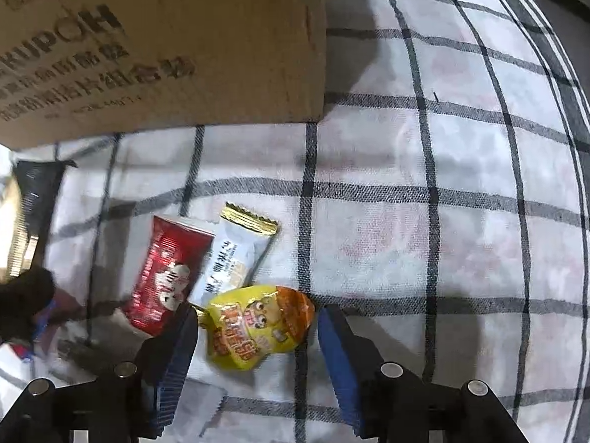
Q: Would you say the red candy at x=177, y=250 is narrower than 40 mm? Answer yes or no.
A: Yes
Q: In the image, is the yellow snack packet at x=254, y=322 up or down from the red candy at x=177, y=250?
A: Down
